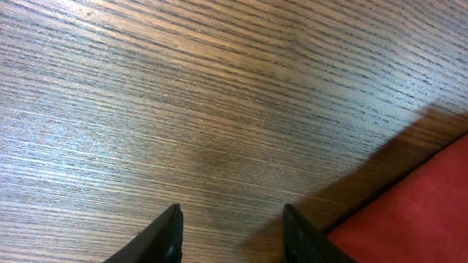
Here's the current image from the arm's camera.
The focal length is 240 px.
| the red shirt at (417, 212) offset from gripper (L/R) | right by 93 millimetres |
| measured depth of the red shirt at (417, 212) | 119 millimetres |
